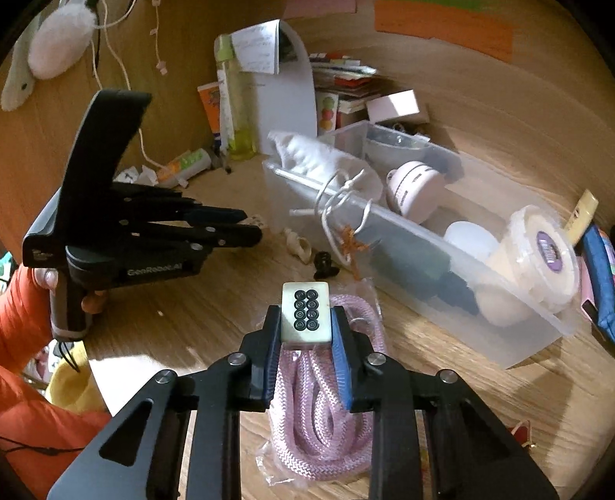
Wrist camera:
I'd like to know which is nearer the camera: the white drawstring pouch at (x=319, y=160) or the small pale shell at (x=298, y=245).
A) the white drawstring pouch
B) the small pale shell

A

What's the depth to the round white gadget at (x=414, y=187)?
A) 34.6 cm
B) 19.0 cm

B

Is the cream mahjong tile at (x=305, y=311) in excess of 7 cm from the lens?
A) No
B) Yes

B

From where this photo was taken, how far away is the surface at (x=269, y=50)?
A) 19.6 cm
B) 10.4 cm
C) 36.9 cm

A

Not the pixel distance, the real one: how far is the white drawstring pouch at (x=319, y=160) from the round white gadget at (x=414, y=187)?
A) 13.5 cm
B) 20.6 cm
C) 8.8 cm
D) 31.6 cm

C

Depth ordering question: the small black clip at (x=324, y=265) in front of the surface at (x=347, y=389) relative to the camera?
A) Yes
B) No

B

